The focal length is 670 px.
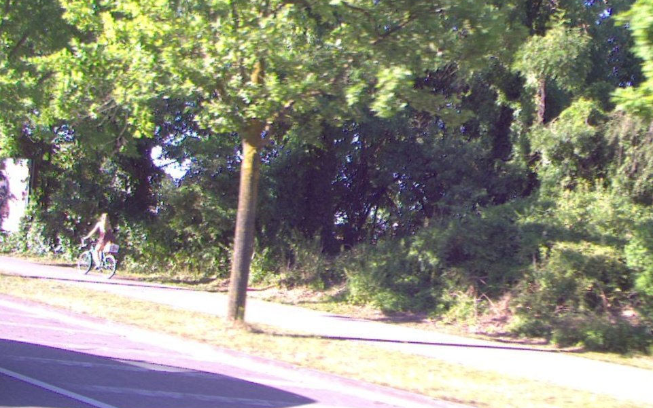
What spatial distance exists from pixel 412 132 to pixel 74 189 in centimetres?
1204

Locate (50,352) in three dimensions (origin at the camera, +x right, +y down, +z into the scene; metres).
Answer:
(-3.38, 1.78, 8.66)

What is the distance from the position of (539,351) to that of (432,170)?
9.76 meters

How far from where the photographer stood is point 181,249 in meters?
23.3

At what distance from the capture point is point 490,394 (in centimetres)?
822

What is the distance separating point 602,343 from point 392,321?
15.7ft

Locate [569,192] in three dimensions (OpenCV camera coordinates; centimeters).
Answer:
(727, -38, 1956)

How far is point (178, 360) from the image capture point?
9.06 metres

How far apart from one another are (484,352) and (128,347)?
595 cm

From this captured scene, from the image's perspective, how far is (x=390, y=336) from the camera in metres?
12.8

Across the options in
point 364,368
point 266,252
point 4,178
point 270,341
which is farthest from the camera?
point 4,178

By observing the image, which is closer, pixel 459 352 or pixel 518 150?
pixel 459 352

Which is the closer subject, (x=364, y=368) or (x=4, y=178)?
(x=364, y=368)

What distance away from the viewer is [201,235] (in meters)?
20.9

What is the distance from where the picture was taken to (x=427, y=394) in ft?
25.2

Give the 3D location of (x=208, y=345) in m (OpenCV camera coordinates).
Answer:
(-1.71, 1.99, 9.95)

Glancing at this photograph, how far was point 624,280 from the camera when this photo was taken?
15.0 m

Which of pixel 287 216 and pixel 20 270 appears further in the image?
pixel 287 216

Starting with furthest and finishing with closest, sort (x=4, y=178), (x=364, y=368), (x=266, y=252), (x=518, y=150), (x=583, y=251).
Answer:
(x=4, y=178), (x=518, y=150), (x=266, y=252), (x=583, y=251), (x=364, y=368)

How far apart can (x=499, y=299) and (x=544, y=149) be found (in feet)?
15.2

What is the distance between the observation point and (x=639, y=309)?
14.1 meters

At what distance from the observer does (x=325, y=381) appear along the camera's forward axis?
835 cm

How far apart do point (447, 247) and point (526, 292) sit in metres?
2.37
